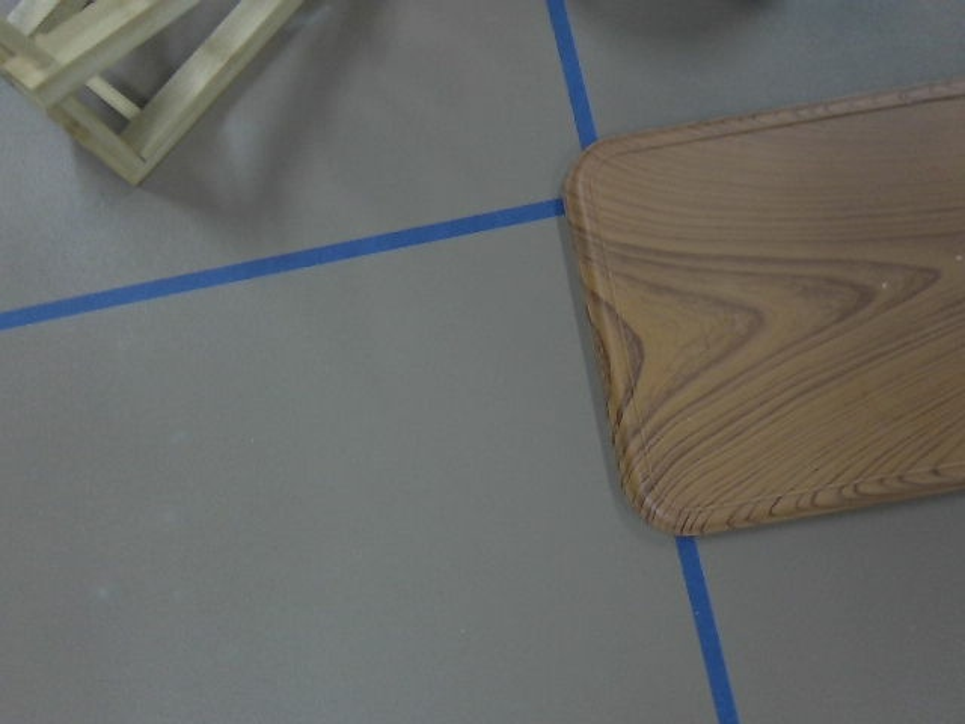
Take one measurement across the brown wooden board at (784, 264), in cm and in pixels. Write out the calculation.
Actual span: about 21.3 cm
Edges: (760, 115), (825, 512)
Apparent span = sqrt((825 - 760)^2 + (512 - 115)^2) = 402 px
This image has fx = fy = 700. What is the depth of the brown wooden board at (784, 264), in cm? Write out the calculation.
Distance = focal length * actual span / apparent span = 700 * 21.3 / 402 = 37.1 cm
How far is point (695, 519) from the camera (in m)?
0.355
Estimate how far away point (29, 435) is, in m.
0.381
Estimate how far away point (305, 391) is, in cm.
38.0
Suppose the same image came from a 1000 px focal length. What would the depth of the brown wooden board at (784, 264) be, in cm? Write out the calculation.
Distance = focal length * actual span / apparent span = 1000 * 21.3 / 402 = 53.0 cm
